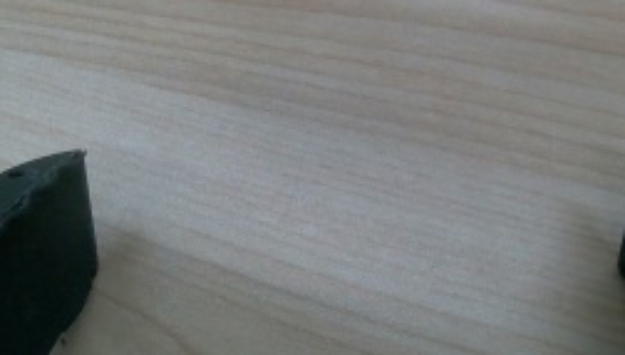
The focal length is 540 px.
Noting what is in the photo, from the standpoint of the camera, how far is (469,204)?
10.3 cm

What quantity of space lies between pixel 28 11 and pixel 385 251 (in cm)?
9.6

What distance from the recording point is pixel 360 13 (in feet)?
0.39

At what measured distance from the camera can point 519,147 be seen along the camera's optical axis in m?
0.11

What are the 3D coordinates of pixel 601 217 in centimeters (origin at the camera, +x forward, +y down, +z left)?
(10.2, 0.7, -5.4)

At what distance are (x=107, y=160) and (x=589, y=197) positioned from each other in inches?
3.69

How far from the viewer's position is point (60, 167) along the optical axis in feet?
0.25

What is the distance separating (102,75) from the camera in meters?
0.11

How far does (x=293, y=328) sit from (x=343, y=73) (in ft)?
0.17

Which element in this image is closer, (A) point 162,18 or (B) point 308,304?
(B) point 308,304

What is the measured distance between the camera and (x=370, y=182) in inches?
4.12

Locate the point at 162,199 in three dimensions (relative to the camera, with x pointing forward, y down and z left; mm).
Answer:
(104, 4, 29)

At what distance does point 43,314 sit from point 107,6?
0.07 metres

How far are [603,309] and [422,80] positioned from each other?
0.178 feet

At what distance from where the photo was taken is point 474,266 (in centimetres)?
9.9

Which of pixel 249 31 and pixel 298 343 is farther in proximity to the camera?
pixel 249 31

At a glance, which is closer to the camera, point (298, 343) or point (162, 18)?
point (298, 343)

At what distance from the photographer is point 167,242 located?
10.1 cm

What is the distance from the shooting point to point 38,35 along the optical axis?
117 millimetres

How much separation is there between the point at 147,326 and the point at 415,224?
5.1 centimetres

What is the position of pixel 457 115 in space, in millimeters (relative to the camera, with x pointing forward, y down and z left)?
(110, -13, -30)
